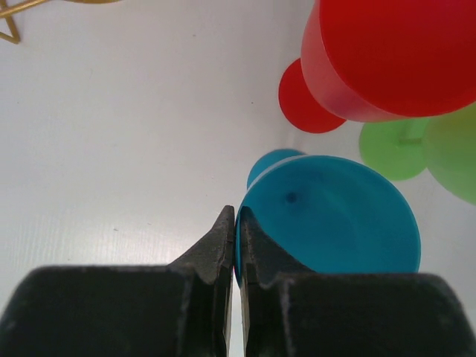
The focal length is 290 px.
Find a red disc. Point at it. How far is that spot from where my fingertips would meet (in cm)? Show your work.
Where the fingertips would meet: at (236, 211), depth ≈ 14.9 cm
Red disc: at (305, 113), depth ≈ 28.1 cm
Forward = object depth - fingertip depth = 28.1 - 14.9 = 13.2 cm
Right of the fingertips ≈ 6.5 cm
Down from the fingertips ≈ -8.0 cm
Straight-line distance = sqrt(forward^2 + right^2 + down^2) = sqrt(13.2^2 + 6.5^2 + (-8.0)^2) = 16.7 cm
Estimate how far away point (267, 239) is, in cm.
9.9
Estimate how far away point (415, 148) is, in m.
0.284
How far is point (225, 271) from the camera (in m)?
0.072
